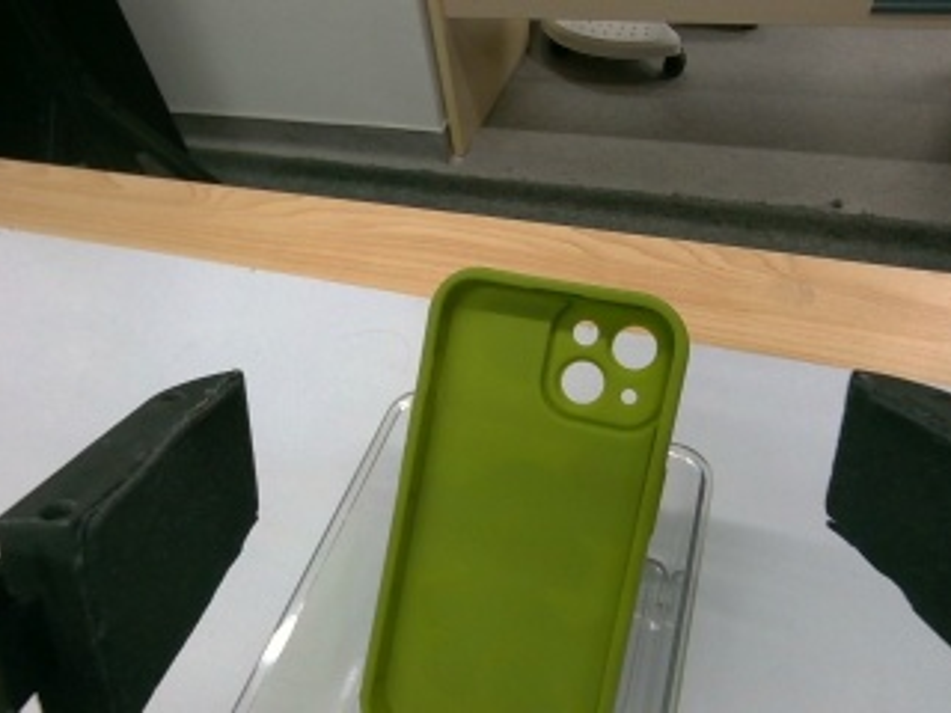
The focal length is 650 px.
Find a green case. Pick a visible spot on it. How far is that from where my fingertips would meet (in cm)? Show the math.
Where the fingertips would meet: at (533, 393), depth: about 11.2 cm
Green case: at (533, 458), depth: about 19.5 cm
Forward = object depth - fingertip depth = 19.5 - 11.2 = 8.3 cm
Right of the fingertips: about 0.6 cm
Down from the fingertips: about 2.5 cm
Distance = sqrt(forward^2 + right^2 + down^2) = sqrt(8.3^2 + 0.6^2 + 2.5^2) = 8.7 cm
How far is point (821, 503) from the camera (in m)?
0.246
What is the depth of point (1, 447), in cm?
31.2
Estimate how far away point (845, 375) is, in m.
0.283
